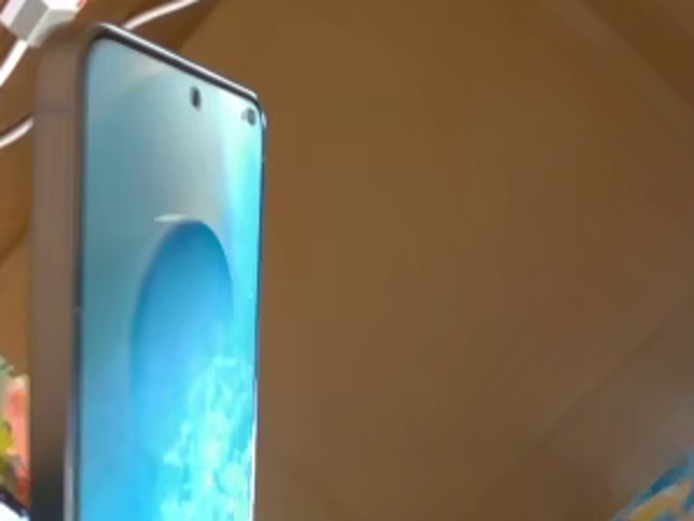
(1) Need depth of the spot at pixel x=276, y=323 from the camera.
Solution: Around 948 mm
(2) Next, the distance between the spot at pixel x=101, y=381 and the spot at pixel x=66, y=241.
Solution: Around 21 mm
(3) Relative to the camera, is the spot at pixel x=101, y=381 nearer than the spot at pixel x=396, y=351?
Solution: Yes
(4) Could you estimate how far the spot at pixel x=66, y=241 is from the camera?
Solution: Around 97 mm
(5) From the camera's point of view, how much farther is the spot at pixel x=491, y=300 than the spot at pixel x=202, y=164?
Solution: Around 813 mm
